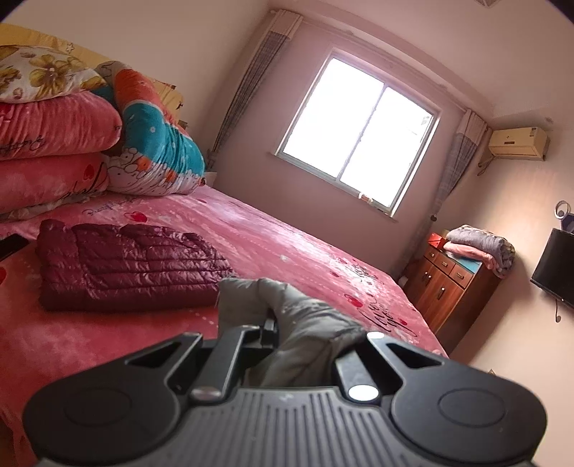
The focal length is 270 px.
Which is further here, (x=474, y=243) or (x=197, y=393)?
(x=474, y=243)

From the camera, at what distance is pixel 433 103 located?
2213 millimetres

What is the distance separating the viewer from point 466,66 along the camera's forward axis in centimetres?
156.1

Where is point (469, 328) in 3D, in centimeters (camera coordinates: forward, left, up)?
(169.9, -146.0, -59.2)

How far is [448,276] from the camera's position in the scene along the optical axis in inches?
74.74

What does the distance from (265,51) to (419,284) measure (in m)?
2.694

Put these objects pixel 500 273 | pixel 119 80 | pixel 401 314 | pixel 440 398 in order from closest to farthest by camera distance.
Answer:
pixel 440 398
pixel 119 80
pixel 401 314
pixel 500 273

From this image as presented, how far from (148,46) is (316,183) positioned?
1926 mm

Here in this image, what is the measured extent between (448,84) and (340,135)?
1.326 metres

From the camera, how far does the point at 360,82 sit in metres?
2.274

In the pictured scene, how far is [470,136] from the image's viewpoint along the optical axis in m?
2.159

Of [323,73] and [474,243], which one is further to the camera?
[323,73]

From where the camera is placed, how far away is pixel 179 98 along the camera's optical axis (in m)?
1.633

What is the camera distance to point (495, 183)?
6.579 feet

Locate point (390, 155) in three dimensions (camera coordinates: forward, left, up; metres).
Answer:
(2.504, -1.094, 1.023)

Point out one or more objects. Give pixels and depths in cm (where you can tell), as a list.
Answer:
- maroon puffer jacket (126,266): 47.1 cm
- dark screen (556,266)
- grey jacket (308,323)
- window (358,143)
- wooden cabinet (449,287): 182.1 cm

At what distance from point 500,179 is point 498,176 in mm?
73

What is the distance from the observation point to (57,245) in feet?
1.273
